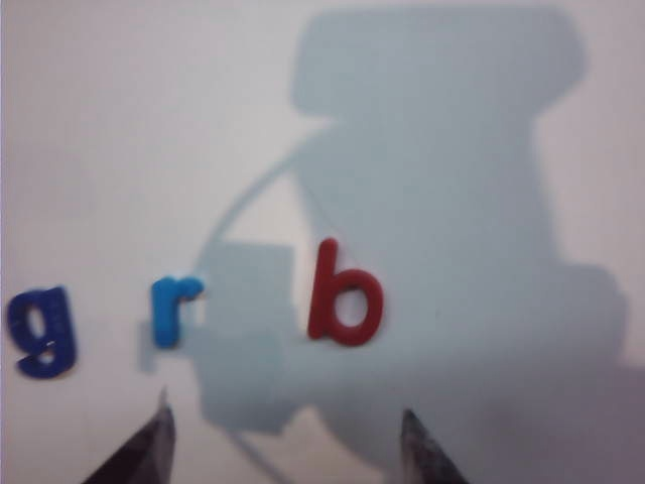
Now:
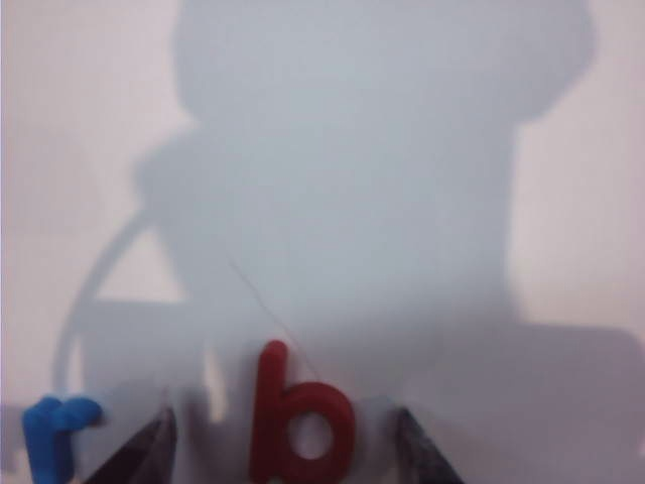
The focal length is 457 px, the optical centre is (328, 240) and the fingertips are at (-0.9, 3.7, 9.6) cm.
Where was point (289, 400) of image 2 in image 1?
[337, 278]
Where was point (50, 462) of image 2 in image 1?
[168, 319]
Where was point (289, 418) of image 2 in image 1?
[337, 293]
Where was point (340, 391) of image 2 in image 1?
[373, 276]
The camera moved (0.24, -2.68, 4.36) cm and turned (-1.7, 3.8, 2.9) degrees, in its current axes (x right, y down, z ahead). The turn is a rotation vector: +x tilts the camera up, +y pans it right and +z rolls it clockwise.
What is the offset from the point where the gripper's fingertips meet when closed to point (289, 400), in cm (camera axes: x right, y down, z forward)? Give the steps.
Match in image 1: (337, 278)
Lens distortion: small
Corrected for the turn = (337, 278) rotated by (1.7, -3.8, -2.9) degrees = (308, 265)
Parallax in y = 265 - 400 = -135 px
Pixels from centre = 265 - 240 = 25 px
Depth = (focal length * move down - pixels from centre * move ahead) / parallax = (457 * (-2.68) - 25 * 4.36) / (-135) = (-1224.76 - 109) / (-135) = -1333.76 / (-135) = 9.9 cm
Right of the camera = (x - centre x) * depth / focal length = (289 - 328) * 9.9 / 457 = -0.8 cm
Down from the camera = (y - centre y) * depth / focal length = (400 - 240) * 9.9 / 457 = 3.5 cm
From the fingertips = (right, down, depth) - fingertips = (-0.8, 3.5, 9.9) - (-0.9, 3.7, 9.6) = (0.1, -0.2, 0.3) cm
If I closed now, would that point be between the fingertips? yes
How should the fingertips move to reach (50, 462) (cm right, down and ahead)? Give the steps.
Match in image 1: (168, 319)
Lens distortion: small
Corrected for the turn = (168, 319) rotated by (1.7, -3.8, -2.9) degrees = (138, 316)
Parallax in y = 316 - 462 = -146 px
Pixels from centre = 316 - 240 = 76 px
Depth = (focal length * move down - pixels from centre * move ahead) / parallax = (457 * (-2.68) - 76 * 4.36) / (-146) = (-1224.76 - 331.36) / (-146) = -1556.12 / (-146) = 10.7 cm
Right of the camera = (x - centre x) * depth / focal length = (50 - 328) * 10.7 / 457 = -6.5 cm
Down from the camera = (y - centre y) * depth / focal length = (462 - 240) * 10.7 / 457 = 5.2 cm
From the fingertips = (right, down, depth) - fingertips = (-6.5, 5.2, 10.7) - (-0.9, 3.7, 9.6) = (-5.6, 1.5, 1.1) cm
If I closed now, would that point be between the fingertips? no
